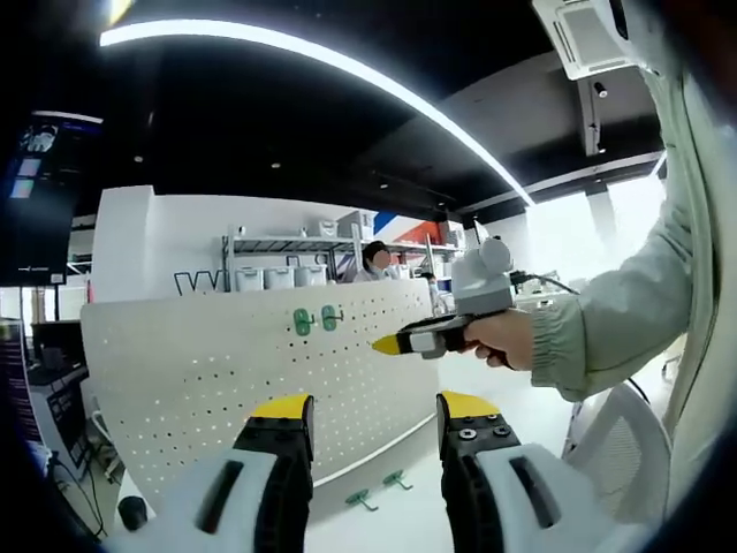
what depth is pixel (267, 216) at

That's 9.4 feet.

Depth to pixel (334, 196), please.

It's roughly 11.3 feet from the lens.

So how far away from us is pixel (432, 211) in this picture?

Looks like 15.4 feet.

